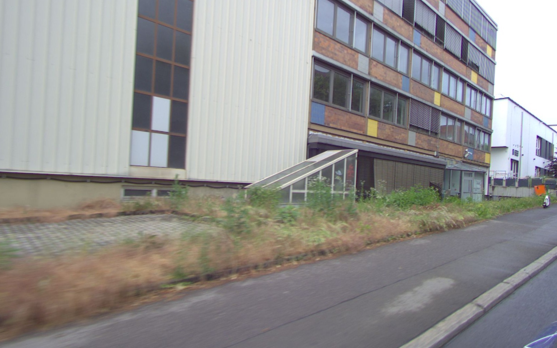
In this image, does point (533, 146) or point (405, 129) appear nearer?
point (405, 129)

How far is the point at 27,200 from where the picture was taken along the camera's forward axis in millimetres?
8903

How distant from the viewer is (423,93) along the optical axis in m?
24.6

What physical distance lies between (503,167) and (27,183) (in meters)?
44.7

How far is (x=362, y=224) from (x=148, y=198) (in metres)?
6.86

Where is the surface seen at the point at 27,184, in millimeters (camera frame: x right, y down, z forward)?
(-6768, 268, 8905)

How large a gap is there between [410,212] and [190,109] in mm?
7906

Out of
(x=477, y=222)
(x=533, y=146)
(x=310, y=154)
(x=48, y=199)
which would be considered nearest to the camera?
(x=48, y=199)

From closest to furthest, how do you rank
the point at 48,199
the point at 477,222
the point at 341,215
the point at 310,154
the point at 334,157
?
the point at 341,215
the point at 48,199
the point at 477,222
the point at 334,157
the point at 310,154

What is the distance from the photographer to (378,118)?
20.7 metres

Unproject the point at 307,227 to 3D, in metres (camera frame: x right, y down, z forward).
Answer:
(0.61, 1.10, 7.37)

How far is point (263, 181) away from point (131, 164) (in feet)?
14.8

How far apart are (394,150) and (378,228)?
1447 centimetres

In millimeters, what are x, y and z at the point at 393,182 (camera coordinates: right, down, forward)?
(6837, 503, 20956)

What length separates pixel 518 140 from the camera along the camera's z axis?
41193mm

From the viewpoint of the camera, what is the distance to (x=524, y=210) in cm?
1467

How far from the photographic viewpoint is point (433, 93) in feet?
83.9

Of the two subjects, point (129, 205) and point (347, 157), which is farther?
point (347, 157)

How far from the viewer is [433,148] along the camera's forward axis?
85.1ft

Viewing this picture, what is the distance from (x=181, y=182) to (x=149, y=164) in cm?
130

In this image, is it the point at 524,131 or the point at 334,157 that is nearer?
the point at 334,157

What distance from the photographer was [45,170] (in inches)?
358

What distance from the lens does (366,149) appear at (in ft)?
61.3
